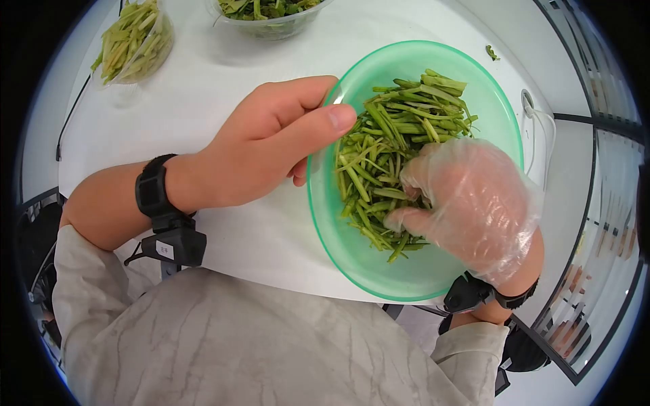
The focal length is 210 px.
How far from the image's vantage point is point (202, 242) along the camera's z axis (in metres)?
0.15

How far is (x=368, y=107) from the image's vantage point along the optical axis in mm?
171

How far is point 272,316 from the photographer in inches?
8.53

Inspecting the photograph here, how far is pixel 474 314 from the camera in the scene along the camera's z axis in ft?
0.76

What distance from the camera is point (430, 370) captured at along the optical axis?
194mm

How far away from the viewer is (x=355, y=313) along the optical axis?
26.3 centimetres

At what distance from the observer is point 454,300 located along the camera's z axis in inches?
6.04

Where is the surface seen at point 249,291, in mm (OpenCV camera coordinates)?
(-112, 103, 242)

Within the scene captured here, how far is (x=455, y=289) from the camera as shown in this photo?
158 mm

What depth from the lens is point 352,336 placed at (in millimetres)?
209

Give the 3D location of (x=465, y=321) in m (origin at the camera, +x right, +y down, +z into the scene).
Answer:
(0.206, 0.172, 0.247)
